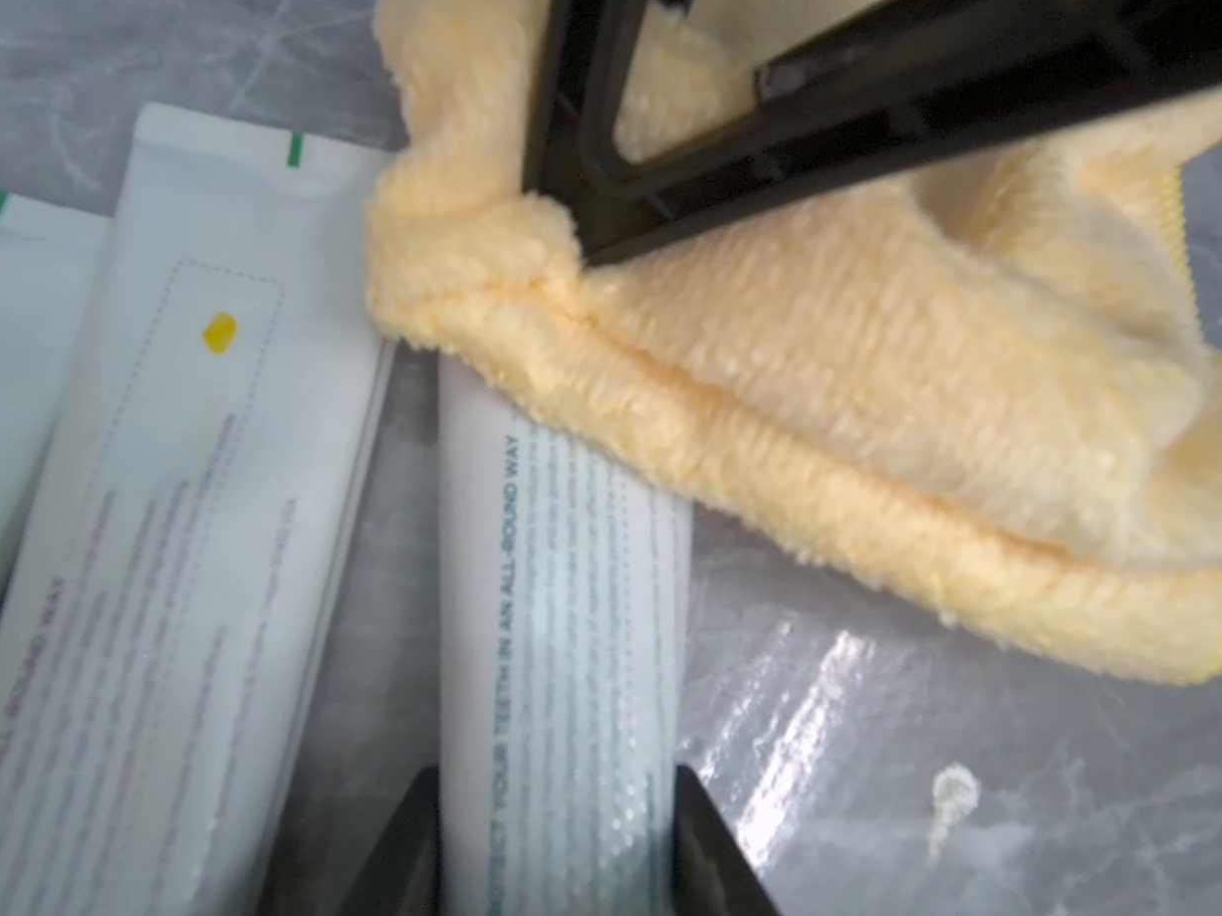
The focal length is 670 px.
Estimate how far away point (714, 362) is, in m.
0.086
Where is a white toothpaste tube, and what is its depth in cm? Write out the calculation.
Pixel: (92, 888)
Endpoints: (19, 559), (323, 638)
Apparent size = √((323 - 19)² + (638 - 559)²) = 314 px
True size ≈ 4.3 cm
Distance = focal length · true size / apparent size = 670 · 4.3 / 314 = 9.2 cm
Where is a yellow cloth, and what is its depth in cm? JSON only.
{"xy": [914, 369], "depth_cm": 7.9}
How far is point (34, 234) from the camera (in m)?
0.107
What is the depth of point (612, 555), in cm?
9.0
